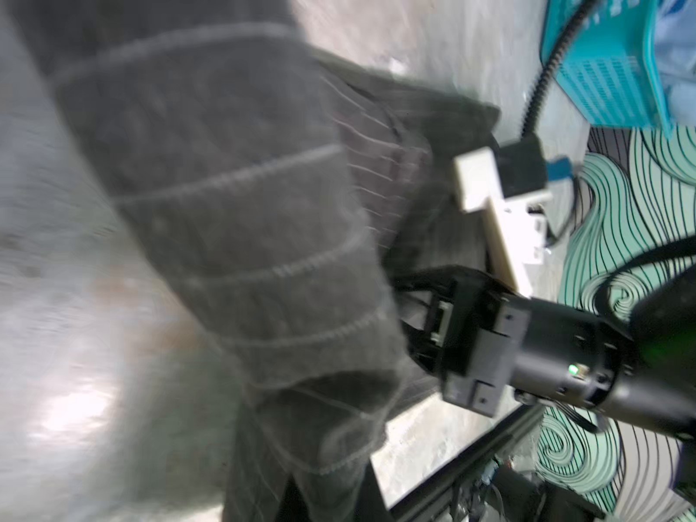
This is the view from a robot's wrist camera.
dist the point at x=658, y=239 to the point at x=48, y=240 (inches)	33.6
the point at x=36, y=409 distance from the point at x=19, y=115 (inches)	4.4
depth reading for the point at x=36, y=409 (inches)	4.5
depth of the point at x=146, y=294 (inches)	5.4
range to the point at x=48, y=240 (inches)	4.4
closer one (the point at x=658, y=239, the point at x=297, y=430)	point at x=297, y=430
